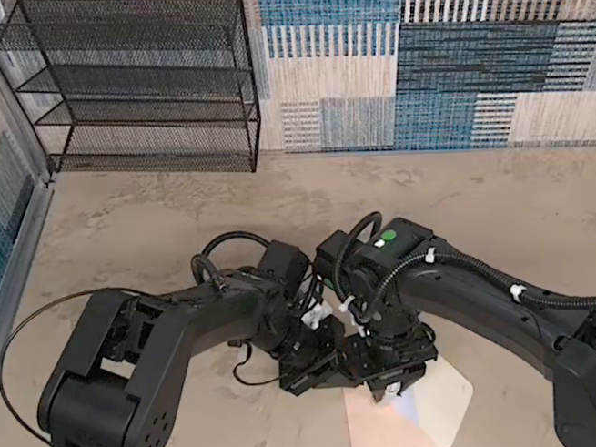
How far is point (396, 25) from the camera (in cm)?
107.3
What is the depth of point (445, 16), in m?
1.06
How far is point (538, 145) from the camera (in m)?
1.27
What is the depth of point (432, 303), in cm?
64.1
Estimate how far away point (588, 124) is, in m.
1.23
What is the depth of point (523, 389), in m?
0.94
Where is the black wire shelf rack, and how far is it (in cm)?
(114, 66), 111.4 cm
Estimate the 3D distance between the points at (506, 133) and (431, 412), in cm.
55.3
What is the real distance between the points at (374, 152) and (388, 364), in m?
0.54
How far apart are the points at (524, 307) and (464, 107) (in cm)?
66.7
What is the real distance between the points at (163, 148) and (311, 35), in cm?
35.3
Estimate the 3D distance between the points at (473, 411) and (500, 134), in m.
0.53
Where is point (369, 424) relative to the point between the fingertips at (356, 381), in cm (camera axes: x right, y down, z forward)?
1.8, 4.9, -3.2
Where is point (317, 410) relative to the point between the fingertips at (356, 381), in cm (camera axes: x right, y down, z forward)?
-5.3, 3.5, -1.3
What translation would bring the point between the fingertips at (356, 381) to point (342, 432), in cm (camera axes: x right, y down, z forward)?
-1.8, 6.0, -3.4
